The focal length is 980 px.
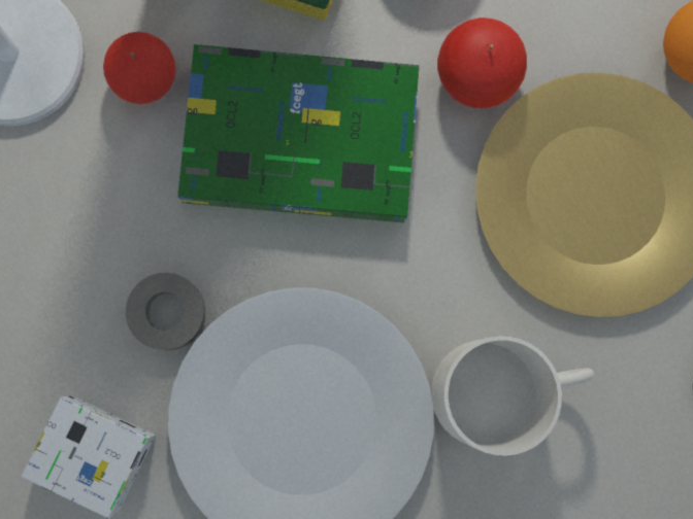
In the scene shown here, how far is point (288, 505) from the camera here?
2.667 feet

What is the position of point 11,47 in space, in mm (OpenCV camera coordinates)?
(-280, -177, 822)

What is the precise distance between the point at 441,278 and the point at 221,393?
8.32 inches

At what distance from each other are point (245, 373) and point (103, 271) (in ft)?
0.49

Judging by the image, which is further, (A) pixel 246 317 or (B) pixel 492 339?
(A) pixel 246 317

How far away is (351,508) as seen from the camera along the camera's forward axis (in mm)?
810

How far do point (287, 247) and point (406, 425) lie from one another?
18.2 centimetres

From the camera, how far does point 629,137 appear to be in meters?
0.86

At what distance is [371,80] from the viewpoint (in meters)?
0.83

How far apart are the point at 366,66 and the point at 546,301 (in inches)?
9.85

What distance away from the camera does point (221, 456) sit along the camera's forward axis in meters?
0.81

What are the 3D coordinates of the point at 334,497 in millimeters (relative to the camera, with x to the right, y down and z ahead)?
(-10, 198, 815)

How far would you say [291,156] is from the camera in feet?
2.70

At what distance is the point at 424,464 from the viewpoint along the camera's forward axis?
0.81 m

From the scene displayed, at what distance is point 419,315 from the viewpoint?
84.2 centimetres
